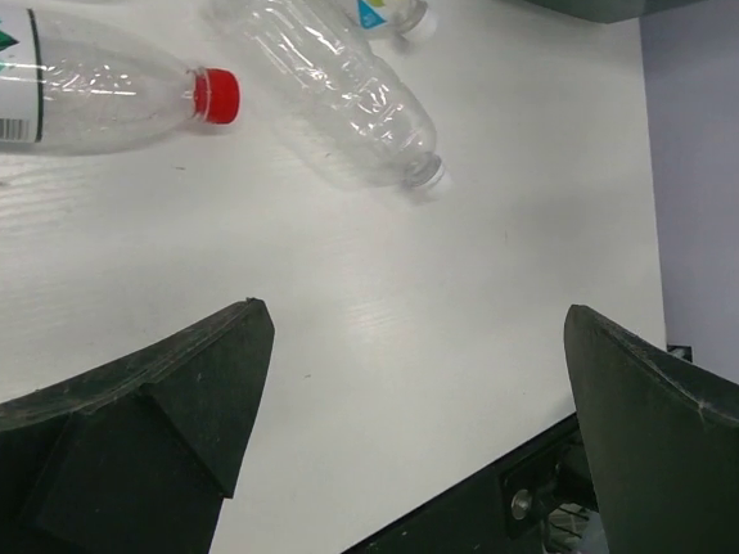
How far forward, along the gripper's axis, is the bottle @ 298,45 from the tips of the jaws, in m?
Looking down the gripper's axis, the fingertips are behind the bottle @ 298,45 by 0.249 m.

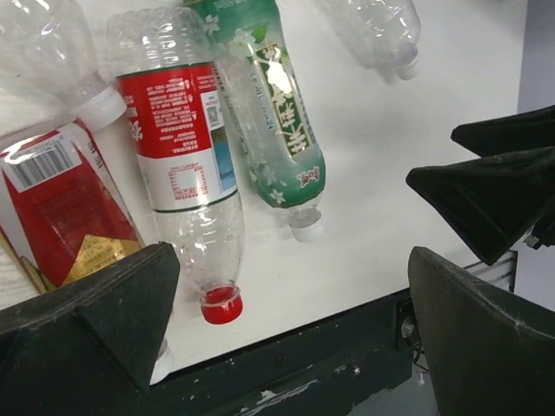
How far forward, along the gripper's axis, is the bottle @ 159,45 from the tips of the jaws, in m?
Looking down the gripper's axis, the fingertips are behind the bottle @ 159,45 by 0.152 m.

